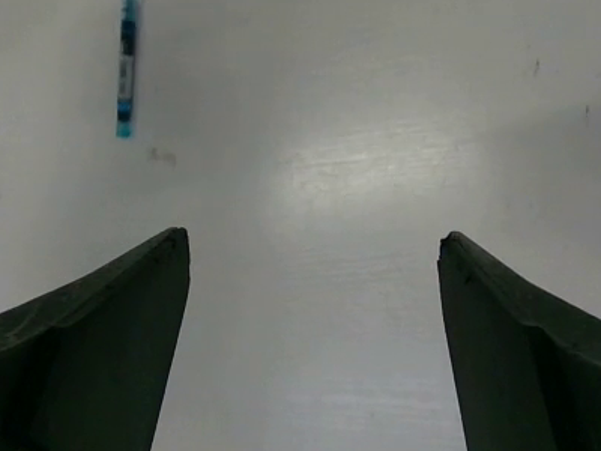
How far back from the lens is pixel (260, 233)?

405 millimetres

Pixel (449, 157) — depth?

340 millimetres

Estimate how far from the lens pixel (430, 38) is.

332 millimetres

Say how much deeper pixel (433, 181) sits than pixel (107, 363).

246 millimetres

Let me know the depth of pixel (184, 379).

456 millimetres

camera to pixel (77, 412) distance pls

91 millimetres

